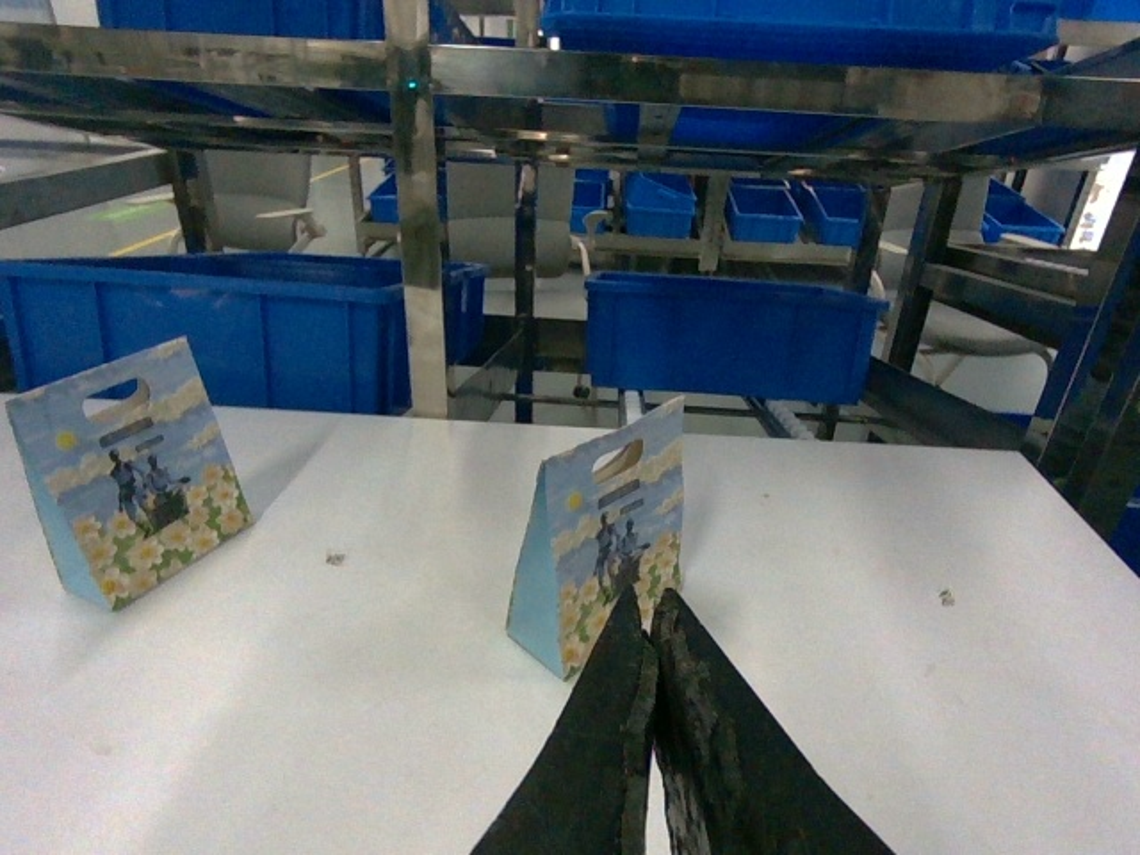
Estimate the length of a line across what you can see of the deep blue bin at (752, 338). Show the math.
Physical size ≈ 42.5 cm
Edges: (589, 327), (870, 347)
Size in pixels = sqrt((870 - 589)^2 + (347 - 327)^2) = 282 px
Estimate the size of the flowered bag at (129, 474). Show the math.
Physical size ≈ 15.6 cm
Edges: (91, 369), (167, 578)
Size in pixels = sqrt((167 - 91)^2 + (578 - 369)^2) = 222 px
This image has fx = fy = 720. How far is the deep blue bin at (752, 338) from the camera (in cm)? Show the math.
Distance from the camera = focal length * physical size / size in pixels = 720 * 42.5 / 282 = 108.5 cm
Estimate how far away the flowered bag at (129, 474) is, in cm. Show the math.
Distance from the camera = focal length * physical size / size in pixels = 720 * 15.6 / 222 = 50.6 cm
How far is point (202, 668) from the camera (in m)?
0.449
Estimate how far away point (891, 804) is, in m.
0.391
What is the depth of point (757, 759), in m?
0.070
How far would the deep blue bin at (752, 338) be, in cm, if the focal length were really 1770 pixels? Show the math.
Distance from the camera = focal length * physical size / size in pixels = 1770 * 42.5 / 282 = 266.8 cm
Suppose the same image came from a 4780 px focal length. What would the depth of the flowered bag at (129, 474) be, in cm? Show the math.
Distance from the camera = focal length * physical size / size in pixels = 4780 * 15.6 / 222 = 335.9 cm
